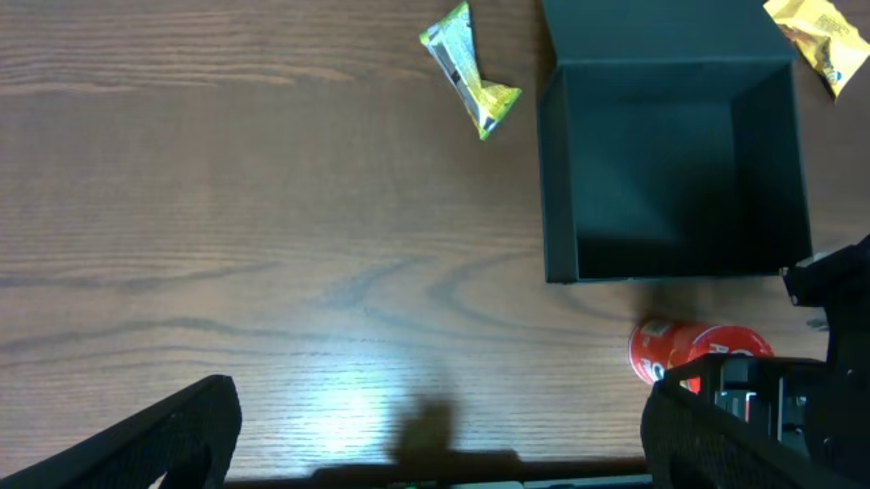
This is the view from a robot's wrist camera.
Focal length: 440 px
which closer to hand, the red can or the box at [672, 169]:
the red can
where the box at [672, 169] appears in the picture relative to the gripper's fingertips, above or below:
above
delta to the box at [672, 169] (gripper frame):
23.1 cm to the right, 5.1 cm down and 35.3 cm forward
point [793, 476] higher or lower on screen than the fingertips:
lower
